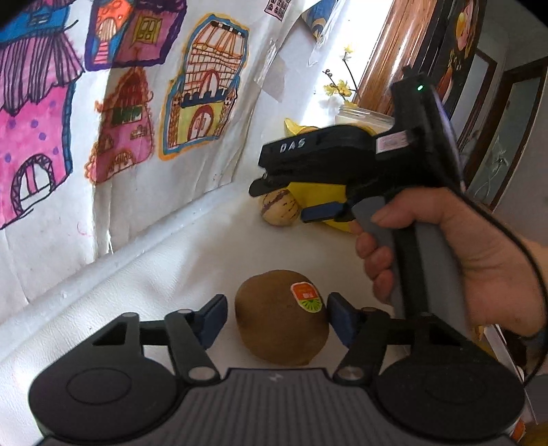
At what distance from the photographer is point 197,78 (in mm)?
137

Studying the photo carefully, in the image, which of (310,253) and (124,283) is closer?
(124,283)

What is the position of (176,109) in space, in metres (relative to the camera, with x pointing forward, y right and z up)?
(0.134, -0.062, 0.079)

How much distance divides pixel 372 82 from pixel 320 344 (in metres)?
0.429

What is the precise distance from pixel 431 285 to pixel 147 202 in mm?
185

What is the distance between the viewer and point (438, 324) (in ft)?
0.258

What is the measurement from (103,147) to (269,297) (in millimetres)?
114

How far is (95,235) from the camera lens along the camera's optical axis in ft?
0.372

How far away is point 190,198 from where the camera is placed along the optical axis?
207 millimetres

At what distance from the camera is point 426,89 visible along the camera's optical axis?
0.414ft

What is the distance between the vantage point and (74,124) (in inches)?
2.93

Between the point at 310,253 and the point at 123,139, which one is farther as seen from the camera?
the point at 310,253

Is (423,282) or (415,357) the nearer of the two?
(415,357)

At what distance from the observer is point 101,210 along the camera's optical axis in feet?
0.367

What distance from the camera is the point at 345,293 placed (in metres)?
0.238

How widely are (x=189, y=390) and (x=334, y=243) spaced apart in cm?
27.6

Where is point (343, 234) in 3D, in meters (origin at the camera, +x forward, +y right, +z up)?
(0.336, 0.091, 0.004)

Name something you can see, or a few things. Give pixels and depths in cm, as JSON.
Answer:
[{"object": "kiwi", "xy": [283, 317], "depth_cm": 12.6}, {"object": "white table", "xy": [154, 268], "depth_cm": 17.6}]
